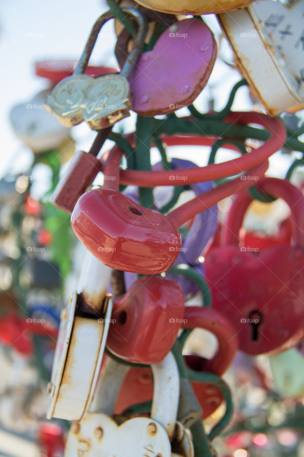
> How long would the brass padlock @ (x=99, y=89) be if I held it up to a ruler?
Approximately 7.9 cm.
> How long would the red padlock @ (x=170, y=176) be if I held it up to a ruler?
Approximately 14.7 cm.
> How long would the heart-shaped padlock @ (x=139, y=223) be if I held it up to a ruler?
Approximately 10.3 cm.
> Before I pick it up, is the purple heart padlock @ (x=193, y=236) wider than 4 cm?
Yes.
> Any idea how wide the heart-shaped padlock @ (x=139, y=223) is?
Approximately 6.7 cm.
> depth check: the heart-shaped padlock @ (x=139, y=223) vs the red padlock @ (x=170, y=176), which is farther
The red padlock.
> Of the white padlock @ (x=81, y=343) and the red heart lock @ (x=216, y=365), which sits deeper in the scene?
The red heart lock.
